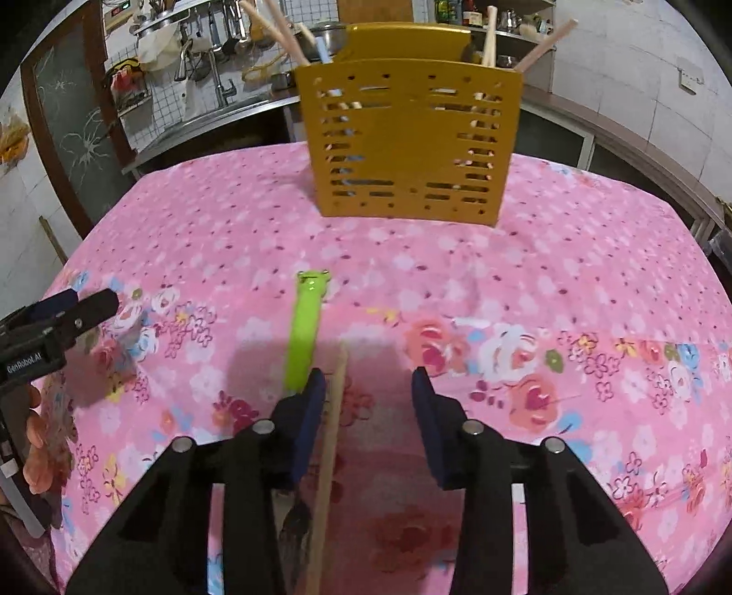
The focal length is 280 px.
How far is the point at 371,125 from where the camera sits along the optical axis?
0.168 metres

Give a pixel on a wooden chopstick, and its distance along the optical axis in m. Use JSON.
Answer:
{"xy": [331, 434], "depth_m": 0.120}

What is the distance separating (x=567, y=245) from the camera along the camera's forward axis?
19.2cm

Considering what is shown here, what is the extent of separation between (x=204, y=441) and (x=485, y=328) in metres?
0.169

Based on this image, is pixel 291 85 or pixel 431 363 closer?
pixel 431 363

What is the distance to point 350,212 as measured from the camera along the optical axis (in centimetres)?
22.9

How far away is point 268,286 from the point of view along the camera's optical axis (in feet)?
0.605

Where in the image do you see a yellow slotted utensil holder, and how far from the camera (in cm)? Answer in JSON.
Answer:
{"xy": [406, 137], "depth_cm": 17.1}

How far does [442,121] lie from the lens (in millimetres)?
157

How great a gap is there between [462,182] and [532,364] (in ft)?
0.454

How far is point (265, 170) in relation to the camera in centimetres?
31.2

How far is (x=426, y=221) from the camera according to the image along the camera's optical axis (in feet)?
0.720

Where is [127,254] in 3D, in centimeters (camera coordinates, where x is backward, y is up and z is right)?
(-23.3, 5.3, -27.4)

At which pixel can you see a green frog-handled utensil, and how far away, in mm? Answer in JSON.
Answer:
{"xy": [304, 330], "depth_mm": 157}

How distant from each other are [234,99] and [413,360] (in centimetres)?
141.9

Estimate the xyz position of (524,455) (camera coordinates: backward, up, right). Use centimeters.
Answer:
(-6.6, -4.6, 4.7)

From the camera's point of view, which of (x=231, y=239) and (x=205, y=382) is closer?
(x=205, y=382)

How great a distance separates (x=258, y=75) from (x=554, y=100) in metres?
1.390

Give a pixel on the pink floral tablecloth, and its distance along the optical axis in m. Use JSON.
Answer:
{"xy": [571, 256], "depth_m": 0.184}

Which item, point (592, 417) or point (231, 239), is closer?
point (592, 417)

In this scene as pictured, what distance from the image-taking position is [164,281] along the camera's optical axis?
19.9 cm
